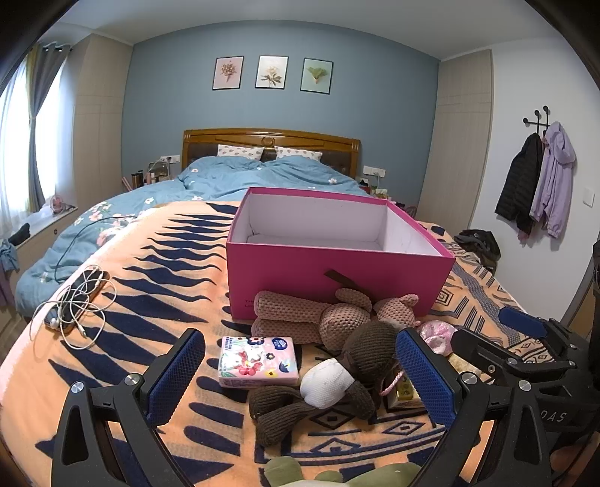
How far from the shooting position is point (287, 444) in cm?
15.1

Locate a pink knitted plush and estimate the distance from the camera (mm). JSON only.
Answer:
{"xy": [323, 318], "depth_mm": 238}

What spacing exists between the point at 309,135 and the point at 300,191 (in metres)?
1.89

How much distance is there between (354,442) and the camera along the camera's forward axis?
6.11 inches

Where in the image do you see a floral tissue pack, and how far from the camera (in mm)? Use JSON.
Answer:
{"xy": [259, 362], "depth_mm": 198}

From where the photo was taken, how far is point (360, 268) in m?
0.25

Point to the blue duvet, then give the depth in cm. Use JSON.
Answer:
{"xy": [263, 176], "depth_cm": 142.5}

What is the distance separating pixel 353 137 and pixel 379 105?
0.47 meters

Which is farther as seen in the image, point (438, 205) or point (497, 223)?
point (438, 205)

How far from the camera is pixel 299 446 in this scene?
150 millimetres

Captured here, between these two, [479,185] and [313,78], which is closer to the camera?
[479,185]

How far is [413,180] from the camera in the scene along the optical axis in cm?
223.6

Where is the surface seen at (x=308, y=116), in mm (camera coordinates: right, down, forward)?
(64, -1435, 1904)

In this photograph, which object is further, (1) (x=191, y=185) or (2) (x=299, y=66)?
(2) (x=299, y=66)

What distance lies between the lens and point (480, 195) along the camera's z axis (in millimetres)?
1417

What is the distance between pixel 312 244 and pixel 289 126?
1.98 metres

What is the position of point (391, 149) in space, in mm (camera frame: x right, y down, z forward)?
(937, -1202, 2070)

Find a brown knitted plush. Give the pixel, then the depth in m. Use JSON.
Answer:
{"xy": [338, 386], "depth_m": 0.171}

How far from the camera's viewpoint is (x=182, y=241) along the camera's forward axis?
424 mm

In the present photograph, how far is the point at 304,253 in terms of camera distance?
0.765 feet

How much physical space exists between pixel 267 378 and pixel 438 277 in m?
0.25
